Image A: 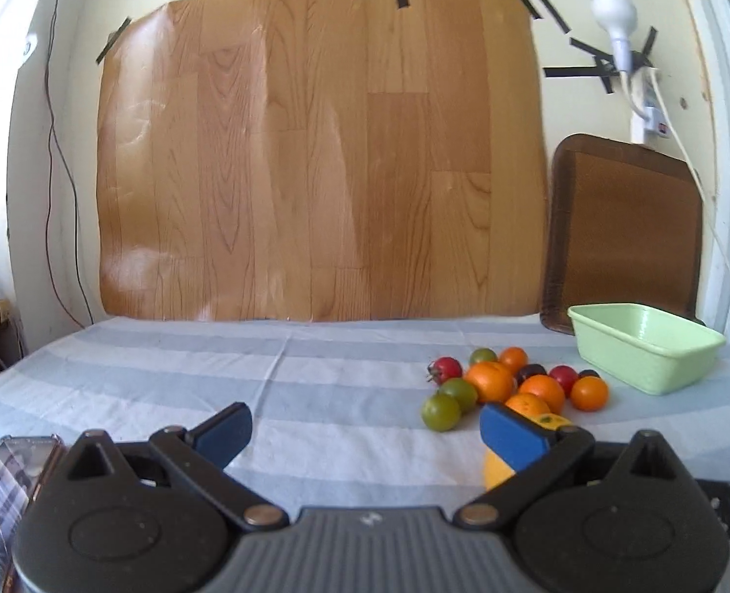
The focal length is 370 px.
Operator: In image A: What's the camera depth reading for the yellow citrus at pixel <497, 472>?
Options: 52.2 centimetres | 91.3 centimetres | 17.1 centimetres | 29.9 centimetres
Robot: 17.1 centimetres
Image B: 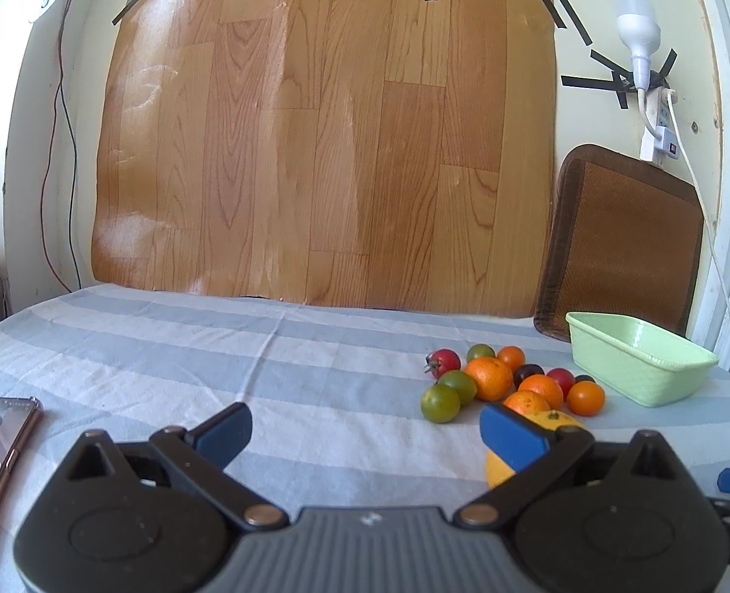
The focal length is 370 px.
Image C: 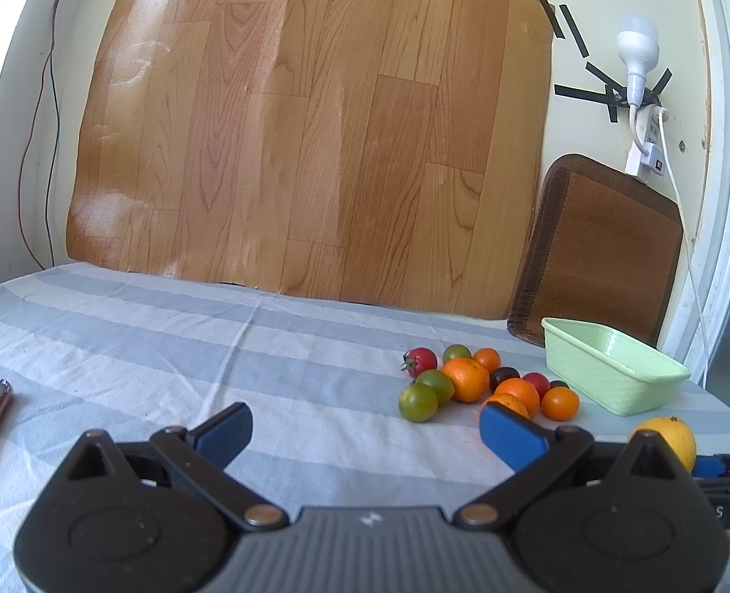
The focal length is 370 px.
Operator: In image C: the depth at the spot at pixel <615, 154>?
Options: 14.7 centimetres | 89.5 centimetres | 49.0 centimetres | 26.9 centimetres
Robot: 49.0 centimetres
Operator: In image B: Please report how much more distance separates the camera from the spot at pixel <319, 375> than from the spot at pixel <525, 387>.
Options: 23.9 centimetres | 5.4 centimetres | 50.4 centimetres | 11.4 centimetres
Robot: 5.4 centimetres
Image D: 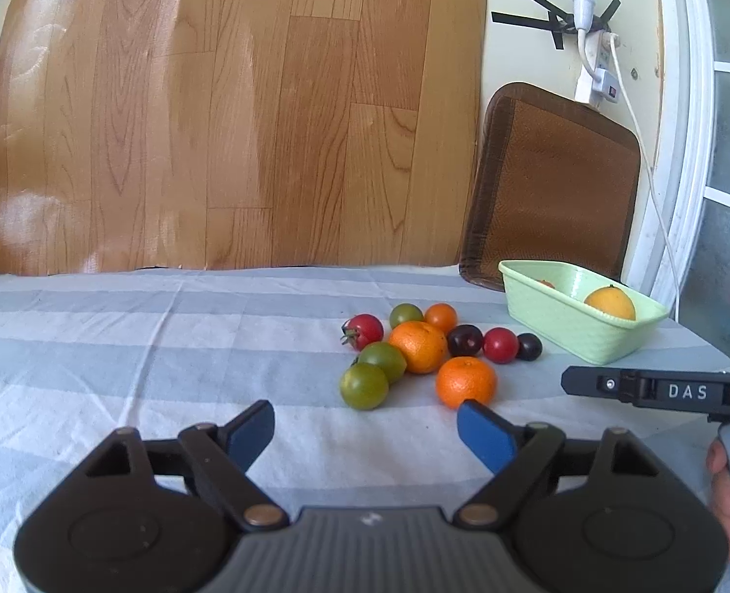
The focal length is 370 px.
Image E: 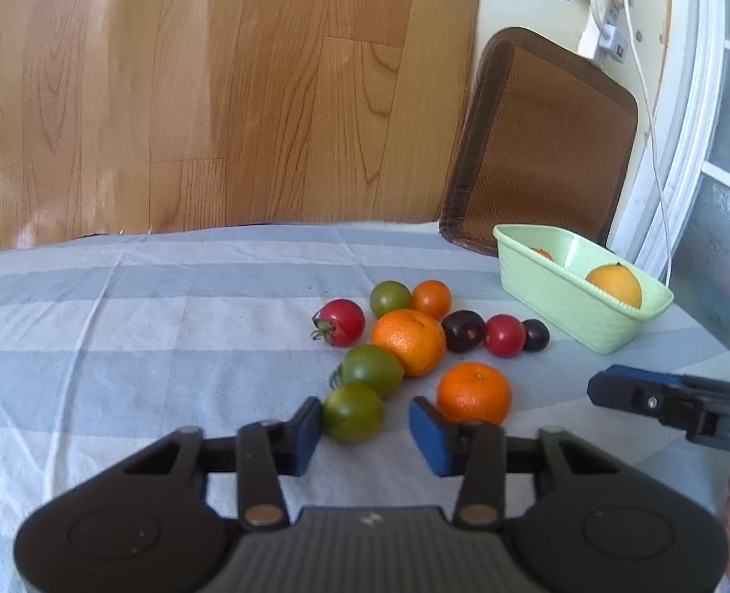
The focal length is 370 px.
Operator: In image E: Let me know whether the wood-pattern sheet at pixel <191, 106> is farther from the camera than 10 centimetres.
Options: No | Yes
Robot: Yes
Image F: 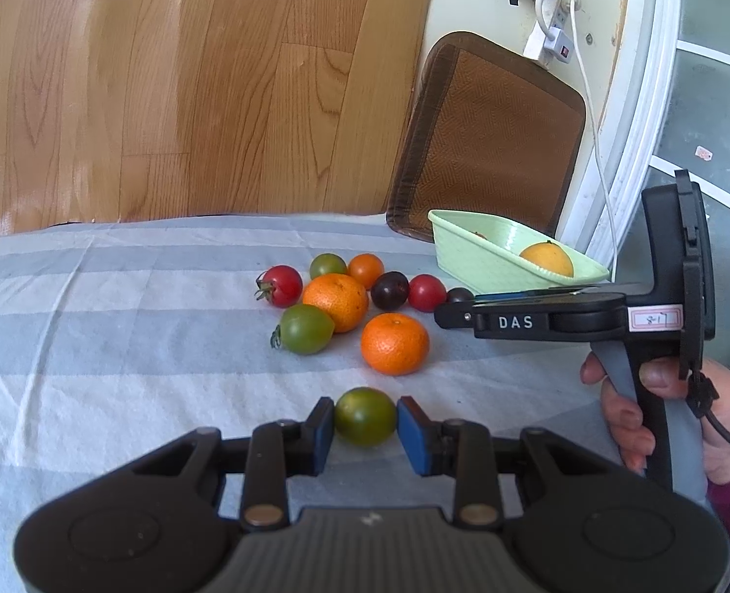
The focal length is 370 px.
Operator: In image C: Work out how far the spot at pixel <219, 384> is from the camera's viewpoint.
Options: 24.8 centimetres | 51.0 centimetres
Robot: 24.8 centimetres
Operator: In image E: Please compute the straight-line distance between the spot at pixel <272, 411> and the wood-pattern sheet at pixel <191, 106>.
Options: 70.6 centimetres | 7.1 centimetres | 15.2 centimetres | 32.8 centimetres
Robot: 32.8 centimetres
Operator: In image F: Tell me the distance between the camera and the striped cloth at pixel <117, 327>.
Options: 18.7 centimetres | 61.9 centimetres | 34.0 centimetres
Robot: 18.7 centimetres
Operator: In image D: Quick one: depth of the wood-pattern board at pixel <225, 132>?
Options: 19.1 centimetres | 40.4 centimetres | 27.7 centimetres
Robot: 40.4 centimetres
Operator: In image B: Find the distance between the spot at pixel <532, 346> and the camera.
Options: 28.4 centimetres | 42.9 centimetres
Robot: 42.9 centimetres
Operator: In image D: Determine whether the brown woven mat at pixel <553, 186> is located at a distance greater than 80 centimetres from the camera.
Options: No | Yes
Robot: No
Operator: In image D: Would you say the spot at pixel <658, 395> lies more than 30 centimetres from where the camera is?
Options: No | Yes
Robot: No
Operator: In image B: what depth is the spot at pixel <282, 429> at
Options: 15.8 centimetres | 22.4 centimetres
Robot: 22.4 centimetres
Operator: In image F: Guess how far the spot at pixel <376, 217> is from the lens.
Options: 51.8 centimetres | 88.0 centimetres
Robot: 51.8 centimetres
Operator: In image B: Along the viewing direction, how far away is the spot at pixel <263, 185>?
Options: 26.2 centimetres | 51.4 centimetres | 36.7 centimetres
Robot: 51.4 centimetres
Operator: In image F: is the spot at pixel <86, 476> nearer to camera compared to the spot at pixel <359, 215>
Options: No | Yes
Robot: Yes
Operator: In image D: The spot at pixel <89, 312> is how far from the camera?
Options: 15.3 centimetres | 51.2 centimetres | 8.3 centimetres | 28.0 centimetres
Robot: 28.0 centimetres
